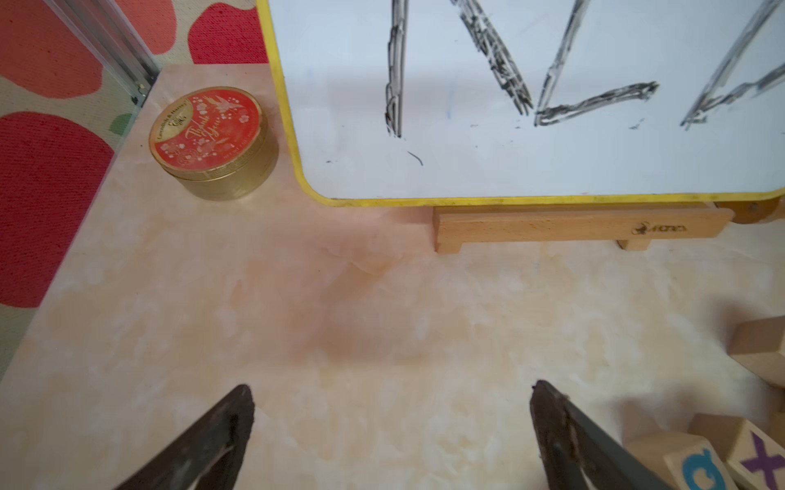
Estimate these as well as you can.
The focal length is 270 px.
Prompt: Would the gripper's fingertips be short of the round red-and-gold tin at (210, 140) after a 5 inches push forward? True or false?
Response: True.

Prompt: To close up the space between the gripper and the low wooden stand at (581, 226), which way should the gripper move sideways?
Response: right

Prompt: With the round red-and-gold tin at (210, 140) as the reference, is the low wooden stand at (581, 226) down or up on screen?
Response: down

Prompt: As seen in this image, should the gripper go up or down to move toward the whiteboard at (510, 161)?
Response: up

